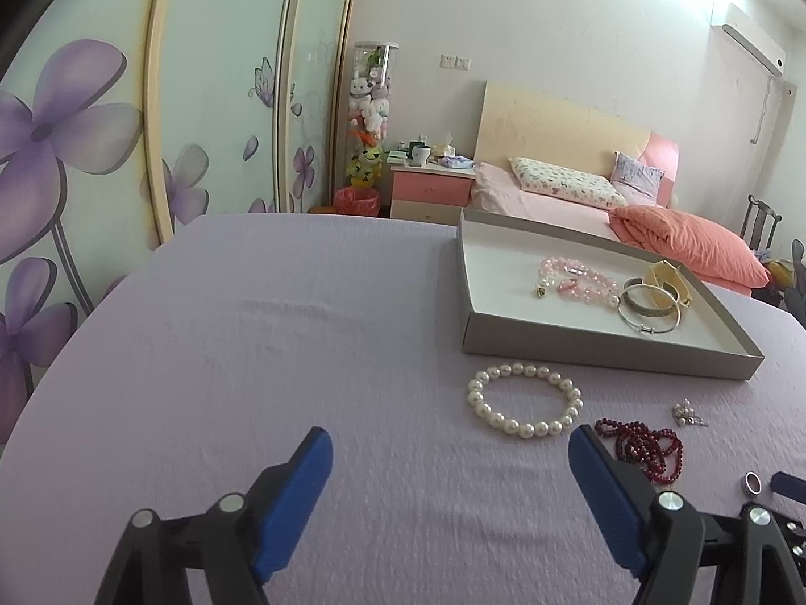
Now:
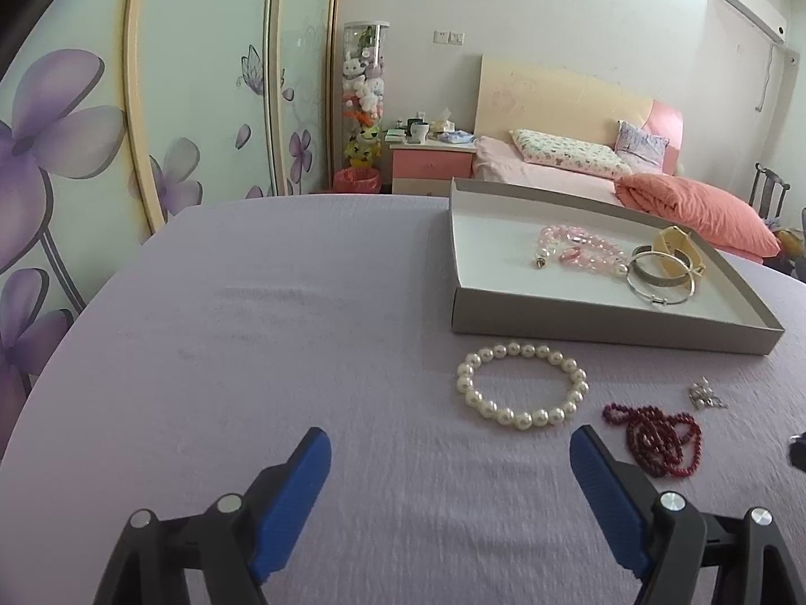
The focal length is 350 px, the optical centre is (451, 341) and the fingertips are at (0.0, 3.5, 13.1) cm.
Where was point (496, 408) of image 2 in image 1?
[503, 419]
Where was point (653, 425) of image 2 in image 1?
[640, 438]
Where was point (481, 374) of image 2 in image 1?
[489, 389]
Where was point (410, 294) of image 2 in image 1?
[425, 316]
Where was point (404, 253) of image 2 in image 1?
[418, 278]
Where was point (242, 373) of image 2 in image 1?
[267, 384]
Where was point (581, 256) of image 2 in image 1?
[577, 287]
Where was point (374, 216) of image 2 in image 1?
[388, 241]
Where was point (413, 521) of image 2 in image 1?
[432, 515]
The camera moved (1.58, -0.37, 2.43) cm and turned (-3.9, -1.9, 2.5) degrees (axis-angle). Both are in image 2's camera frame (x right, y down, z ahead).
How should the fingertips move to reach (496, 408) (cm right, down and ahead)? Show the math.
Match in image 1: (503, 419)
Lens distortion: small
Corrected for the turn = (503, 419) rotated by (3.9, 1.9, -2.5) degrees = (517, 392)
Shift in x = 517 - 496 = 21 px
Pixels from centre = 517 - 451 = 66 px
Depth = (focal length * move right - pixels from centre * move ahead) / shift = (350 * 1.58 - 66 * 2.43) / 21 = (553 - 160.38) / 21 = 392.62 / 21 = 18.7 cm
Right of the camera = (x - centre x) * depth / focal length = (496 - 451) * 18.7 / 350 = 2.4 cm
Down from the camera = (y - centre y) * depth / focal length = (408 - 341) * 18.7 / 350 = 3.6 cm
From the fingertips = (right, down, depth) - fingertips = (2.4, 3.6, 18.7) - (0.0, 3.5, 13.1) = (2.4, 0.1, 5.6) cm
Between the fingers? no
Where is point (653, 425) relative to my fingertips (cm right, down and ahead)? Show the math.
Match in image 1: (640, 438)
Lens distortion: too large to triangulate
Estimated depth ~ 17.4 cm
Right of the camera ~ 11.7 cm
Down from the camera ~ 4.8 cm
From the fingertips = (right, down, depth) - fingertips = (11.7, 4.8, 17.4) - (0.0, 3.5, 13.1) = (11.7, 1.3, 4.3) cm
Between the fingers? no
